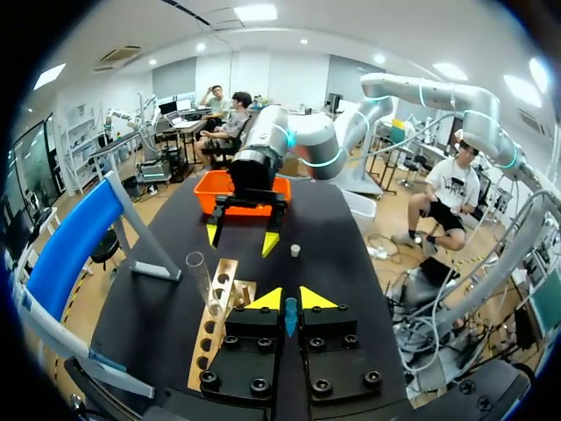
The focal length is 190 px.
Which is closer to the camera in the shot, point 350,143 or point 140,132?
point 350,143

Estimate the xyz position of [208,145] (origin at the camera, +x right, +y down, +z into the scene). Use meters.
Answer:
(-1.044, -0.952, 2.084)

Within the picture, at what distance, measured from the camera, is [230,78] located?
3832 millimetres

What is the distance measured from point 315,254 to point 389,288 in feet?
3.477

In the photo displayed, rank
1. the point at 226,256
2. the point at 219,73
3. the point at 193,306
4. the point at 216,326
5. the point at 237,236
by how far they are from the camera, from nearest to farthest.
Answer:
the point at 216,326 → the point at 193,306 → the point at 226,256 → the point at 237,236 → the point at 219,73

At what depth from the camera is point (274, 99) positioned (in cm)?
430.8

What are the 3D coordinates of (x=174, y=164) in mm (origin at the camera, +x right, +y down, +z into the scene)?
(-1702, -817, 2293)

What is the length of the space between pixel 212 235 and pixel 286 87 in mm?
5240

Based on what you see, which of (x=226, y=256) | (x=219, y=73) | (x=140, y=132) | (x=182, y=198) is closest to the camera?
(x=226, y=256)

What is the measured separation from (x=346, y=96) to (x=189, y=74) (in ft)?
15.314

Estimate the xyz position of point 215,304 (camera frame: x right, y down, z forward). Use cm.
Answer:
(-10.8, 12.3, 23.3)

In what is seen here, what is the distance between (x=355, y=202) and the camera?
1753 mm

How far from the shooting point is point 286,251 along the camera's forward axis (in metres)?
0.475

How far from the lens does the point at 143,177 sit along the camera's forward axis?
206.1 centimetres

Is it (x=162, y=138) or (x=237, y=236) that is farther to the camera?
(x=162, y=138)

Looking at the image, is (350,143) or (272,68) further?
(272,68)

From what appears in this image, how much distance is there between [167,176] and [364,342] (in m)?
2.743

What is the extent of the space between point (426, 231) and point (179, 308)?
2.558 meters

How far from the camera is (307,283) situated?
0.402 m

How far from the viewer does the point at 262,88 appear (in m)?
4.077

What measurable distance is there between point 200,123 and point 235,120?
61.2 centimetres

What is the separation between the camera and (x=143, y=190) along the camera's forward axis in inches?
80.08

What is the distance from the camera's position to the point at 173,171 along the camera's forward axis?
91.62 inches
